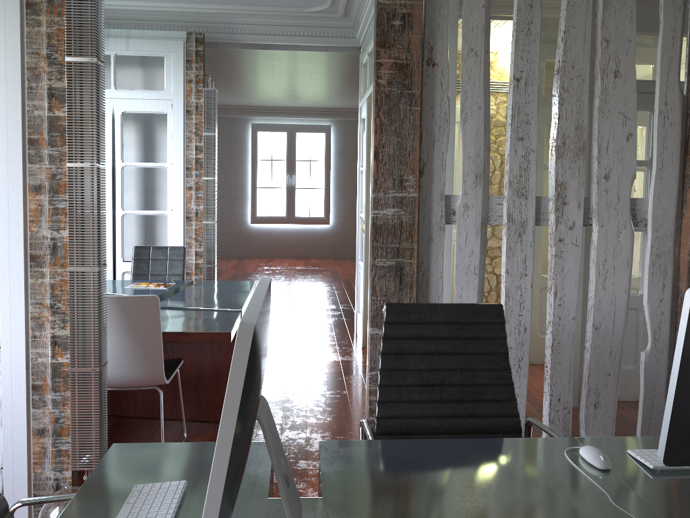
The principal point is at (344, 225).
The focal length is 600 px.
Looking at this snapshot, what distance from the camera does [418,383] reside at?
200 cm

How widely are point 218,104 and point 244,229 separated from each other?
8.21 feet

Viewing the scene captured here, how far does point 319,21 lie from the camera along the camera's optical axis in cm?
560

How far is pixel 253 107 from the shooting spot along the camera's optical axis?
1171 cm

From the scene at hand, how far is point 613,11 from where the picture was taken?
2.36 meters

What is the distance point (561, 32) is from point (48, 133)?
2.03 metres

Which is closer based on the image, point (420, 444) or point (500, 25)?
point (420, 444)

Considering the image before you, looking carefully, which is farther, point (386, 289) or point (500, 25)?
point (500, 25)

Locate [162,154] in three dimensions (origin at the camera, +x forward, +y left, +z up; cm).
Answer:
(572, 175, 68)

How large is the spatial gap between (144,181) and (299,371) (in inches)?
97.4

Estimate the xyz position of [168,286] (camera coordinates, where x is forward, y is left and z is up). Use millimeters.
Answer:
(4413, 1308, -454)

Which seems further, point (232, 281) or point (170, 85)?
point (170, 85)

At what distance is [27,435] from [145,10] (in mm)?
4095

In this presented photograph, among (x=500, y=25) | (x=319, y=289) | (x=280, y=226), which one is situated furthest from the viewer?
(x=280, y=226)

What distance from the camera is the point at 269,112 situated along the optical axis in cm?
1180

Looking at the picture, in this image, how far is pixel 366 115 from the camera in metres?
5.18

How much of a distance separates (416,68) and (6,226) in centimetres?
169

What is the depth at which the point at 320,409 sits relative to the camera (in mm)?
3818

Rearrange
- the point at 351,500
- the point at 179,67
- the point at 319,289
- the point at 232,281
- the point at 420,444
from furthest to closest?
the point at 319,289 > the point at 179,67 > the point at 232,281 > the point at 420,444 > the point at 351,500

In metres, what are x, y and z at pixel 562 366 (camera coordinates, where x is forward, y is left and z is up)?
(2.43, -0.89, -0.57)

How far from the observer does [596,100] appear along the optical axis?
2.38m

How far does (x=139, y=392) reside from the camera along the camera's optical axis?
3620mm

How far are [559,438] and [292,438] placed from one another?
6.67ft
